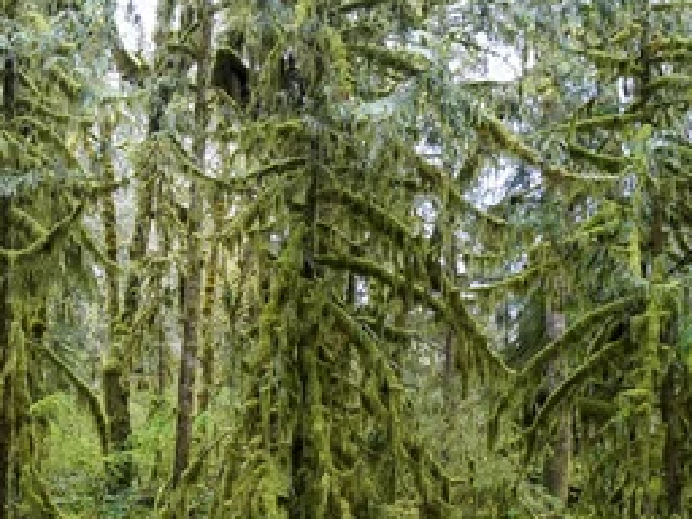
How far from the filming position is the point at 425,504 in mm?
5132

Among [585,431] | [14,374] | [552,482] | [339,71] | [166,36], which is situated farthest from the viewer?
[552,482]

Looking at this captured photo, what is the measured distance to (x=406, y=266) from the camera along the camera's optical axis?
199 inches

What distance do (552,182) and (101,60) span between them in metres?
3.56

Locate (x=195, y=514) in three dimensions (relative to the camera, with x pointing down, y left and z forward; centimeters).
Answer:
(279, 163, 828)

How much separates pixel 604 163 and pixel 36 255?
4.42 m

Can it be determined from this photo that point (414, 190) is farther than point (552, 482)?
No

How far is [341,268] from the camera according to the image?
5.05 m

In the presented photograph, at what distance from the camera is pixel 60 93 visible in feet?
21.6

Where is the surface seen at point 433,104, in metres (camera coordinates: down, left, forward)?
(-0.81, -0.43, 4.46)

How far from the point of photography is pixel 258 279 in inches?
215

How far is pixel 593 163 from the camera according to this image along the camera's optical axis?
7.06m

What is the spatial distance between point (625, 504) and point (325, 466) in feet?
8.70

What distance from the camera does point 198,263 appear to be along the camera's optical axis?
7781 millimetres

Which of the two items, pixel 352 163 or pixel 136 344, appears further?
pixel 136 344

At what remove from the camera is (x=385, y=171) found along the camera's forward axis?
4992 mm

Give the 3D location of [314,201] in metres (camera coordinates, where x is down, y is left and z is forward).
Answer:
(-0.35, 0.22, 5.03)

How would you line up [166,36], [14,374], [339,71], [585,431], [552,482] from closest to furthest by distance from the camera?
[339,71], [14,374], [585,431], [166,36], [552,482]

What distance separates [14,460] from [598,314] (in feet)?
15.2

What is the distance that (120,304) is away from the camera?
1110cm

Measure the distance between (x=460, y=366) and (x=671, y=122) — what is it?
2792 millimetres

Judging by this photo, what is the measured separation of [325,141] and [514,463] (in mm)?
3272

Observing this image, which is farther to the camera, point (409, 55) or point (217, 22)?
point (217, 22)
